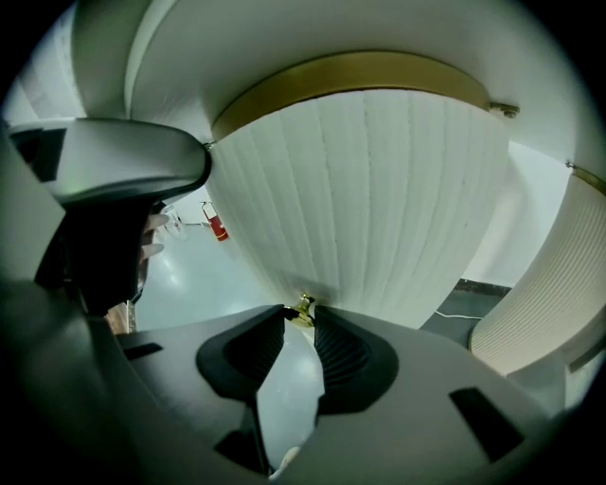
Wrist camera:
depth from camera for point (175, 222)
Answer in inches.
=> approx. 122.3 in
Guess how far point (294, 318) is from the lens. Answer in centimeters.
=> approx. 10.0 cm
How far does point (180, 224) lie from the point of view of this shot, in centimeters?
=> approx. 291.6 cm
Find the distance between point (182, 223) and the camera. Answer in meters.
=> approx. 2.881 m
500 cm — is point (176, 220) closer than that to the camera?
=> yes
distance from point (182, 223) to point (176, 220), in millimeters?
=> approx. 596 mm
